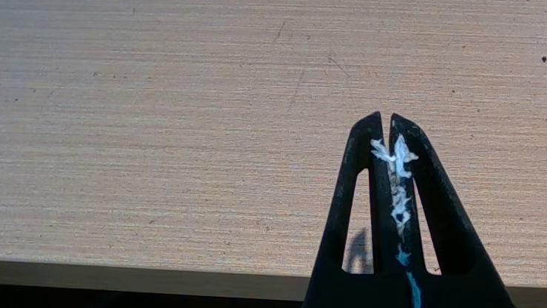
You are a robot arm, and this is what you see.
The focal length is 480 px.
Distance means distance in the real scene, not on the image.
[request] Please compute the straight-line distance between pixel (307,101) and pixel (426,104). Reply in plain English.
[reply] It's about 7.4 cm.
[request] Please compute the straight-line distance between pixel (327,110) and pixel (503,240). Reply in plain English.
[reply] It's about 12.5 cm.
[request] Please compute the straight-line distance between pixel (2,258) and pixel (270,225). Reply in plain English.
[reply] It's about 13.7 cm.
